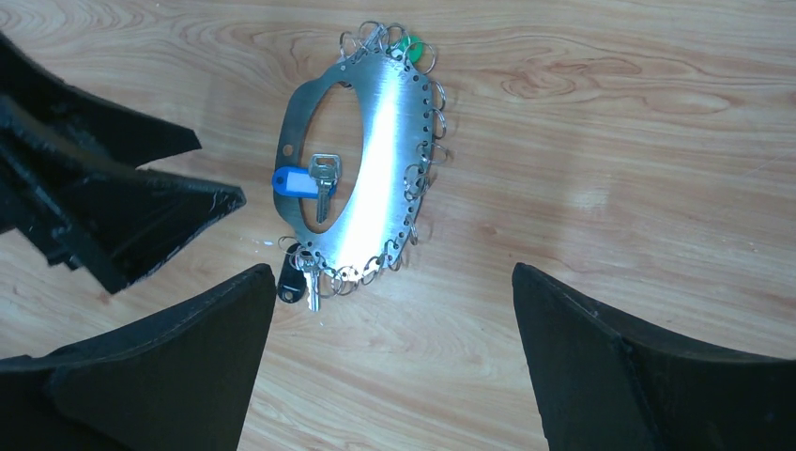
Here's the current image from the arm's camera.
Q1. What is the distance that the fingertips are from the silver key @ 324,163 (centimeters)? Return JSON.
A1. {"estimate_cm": 18.0}

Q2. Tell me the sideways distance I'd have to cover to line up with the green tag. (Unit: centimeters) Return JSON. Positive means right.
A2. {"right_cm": 0.7}

